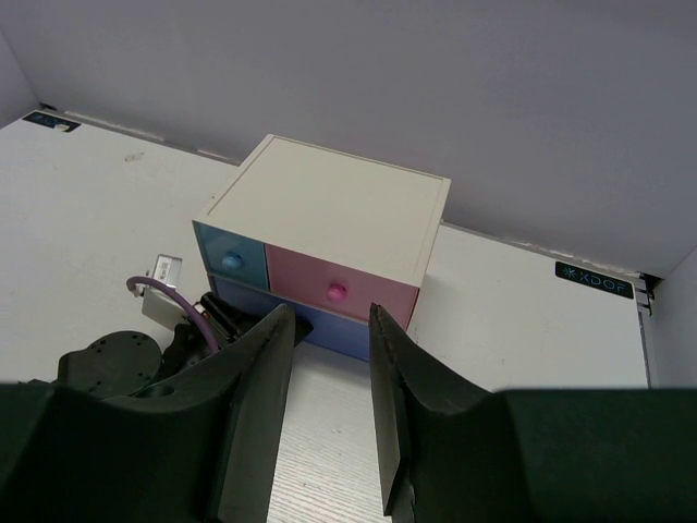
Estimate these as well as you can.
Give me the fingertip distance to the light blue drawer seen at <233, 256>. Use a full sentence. From the end effector fingertips to the light blue drawer seen at <233, 256> it is 30.4 centimeters.
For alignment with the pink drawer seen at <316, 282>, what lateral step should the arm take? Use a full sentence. The lateral offset of the pink drawer seen at <316, 282> from the gripper fingertips is 2.7 centimeters to the left.
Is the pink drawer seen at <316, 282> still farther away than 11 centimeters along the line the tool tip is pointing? Yes.
